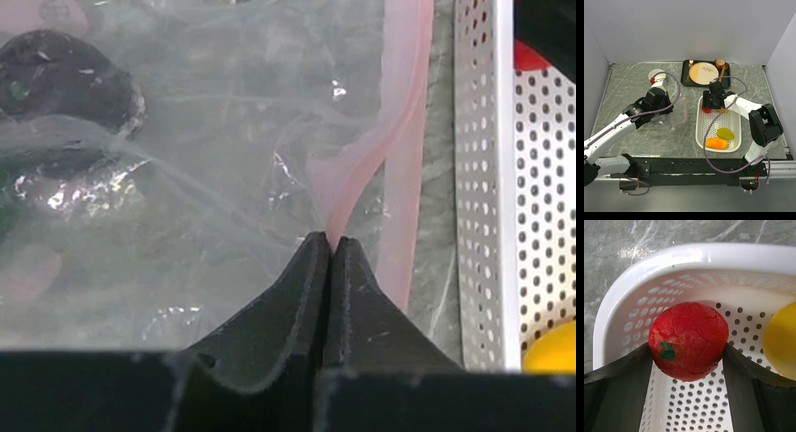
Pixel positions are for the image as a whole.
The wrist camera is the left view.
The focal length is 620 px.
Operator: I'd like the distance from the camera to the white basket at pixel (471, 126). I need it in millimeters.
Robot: Roughly 330 millimeters.
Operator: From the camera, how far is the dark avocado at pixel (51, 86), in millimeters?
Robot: Roughly 313 millimeters.
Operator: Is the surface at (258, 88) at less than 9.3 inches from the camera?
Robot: No.
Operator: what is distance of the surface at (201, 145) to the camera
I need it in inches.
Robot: The camera is 13.2 inches from the surface at (201, 145).
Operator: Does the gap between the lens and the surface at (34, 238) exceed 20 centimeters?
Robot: Yes.
